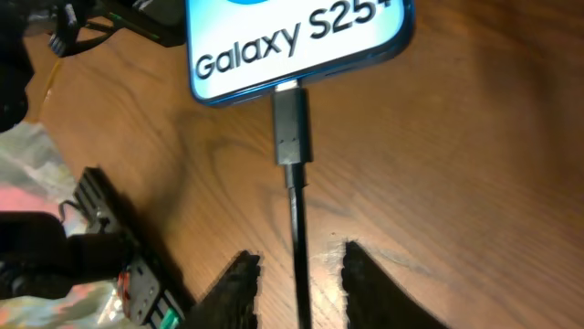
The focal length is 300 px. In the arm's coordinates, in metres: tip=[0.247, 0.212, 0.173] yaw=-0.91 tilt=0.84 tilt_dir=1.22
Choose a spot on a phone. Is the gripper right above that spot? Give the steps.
Phone: pixel (266, 42)
Going straight down, the gripper lands at: (401, 252)
Gap right in the image ≈ 0.005 m, ignoring height (the point only appears left of the landing spot because of the viewpoint)
Gap up in the image ≈ 0.070 m
Image right, in the arm's axes = (cos(yaw), sin(yaw)) = (cos(-0.91), sin(-0.91)) = (0.614, -0.790)
Image up, in the arm's axes = (-sin(yaw), cos(yaw)) = (0.790, 0.614)
Move = gap right × image right + gap up × image up = 0.005 × (0.614, -0.790) + 0.070 × (0.790, 0.614) = (0.058, 0.039) m
Goal = tip + move = (0.247, 0.212) + (0.058, 0.039) = (0.305, 0.251) m
Distance to move = √(0.058² + 0.039²) = 0.070 m
Lined up (within 0.02 m)? 0.070 ≥ 0.02, so no
